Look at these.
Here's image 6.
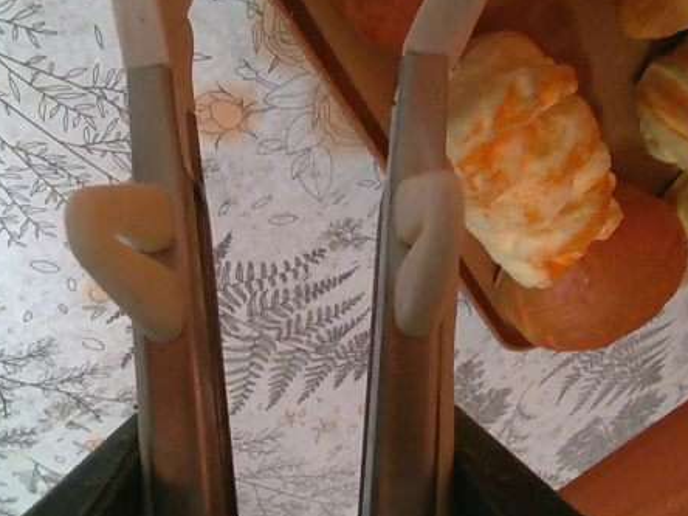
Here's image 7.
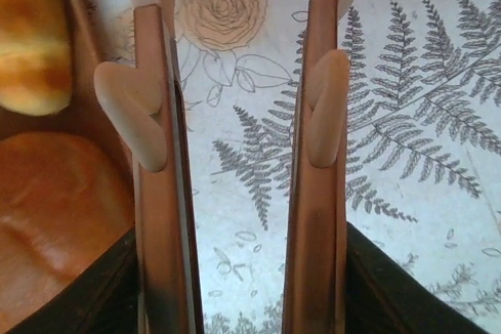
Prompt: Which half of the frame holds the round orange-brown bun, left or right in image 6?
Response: Right

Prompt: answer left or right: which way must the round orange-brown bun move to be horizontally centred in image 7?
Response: Right

